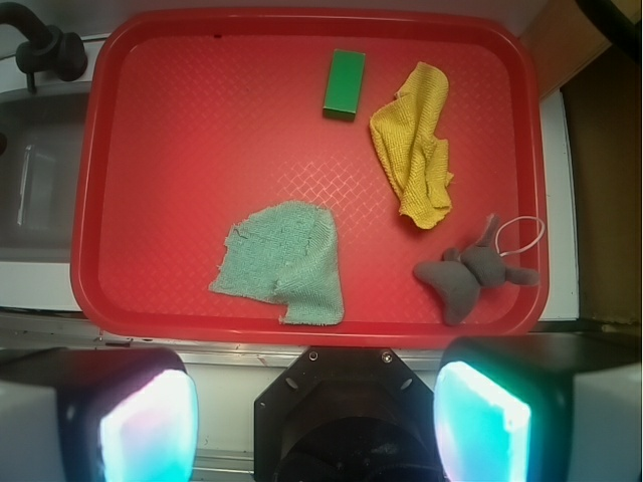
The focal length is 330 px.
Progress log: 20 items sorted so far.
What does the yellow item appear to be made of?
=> Soft, textured fabric
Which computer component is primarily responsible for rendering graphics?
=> The graphics processing unit (GPU)
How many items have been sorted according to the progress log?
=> The progress log states that 20 items have been sorted.
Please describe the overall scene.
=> A red tray holds a green rectangular block, a yellow cloth, a teal cloth and a gray plush toy with a loop of string. Part of a sink with a dark faucet is visible to the left. Parts of the gripper, with brightly glowing pads, appear along the bottom edge.
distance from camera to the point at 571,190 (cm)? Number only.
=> 29.8
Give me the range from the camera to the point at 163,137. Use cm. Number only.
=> 30.7
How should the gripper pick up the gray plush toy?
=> It should close gently around the soft body and avoid snagging the thin loop of string.
